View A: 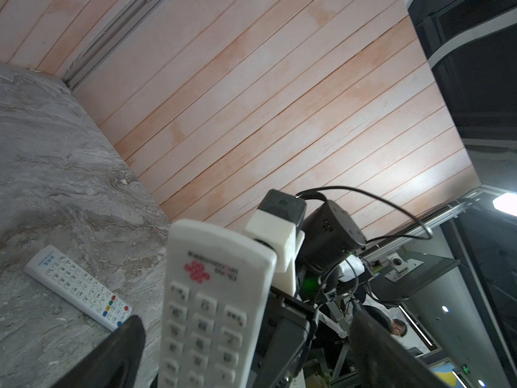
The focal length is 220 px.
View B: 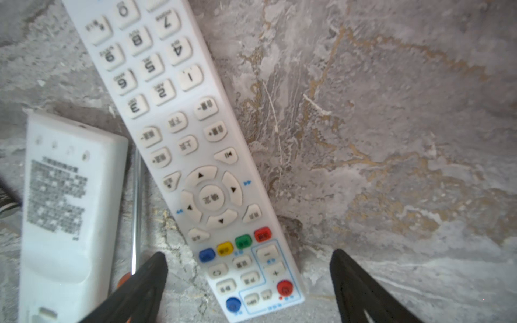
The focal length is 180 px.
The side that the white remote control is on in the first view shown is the left.
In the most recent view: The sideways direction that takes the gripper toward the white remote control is left.
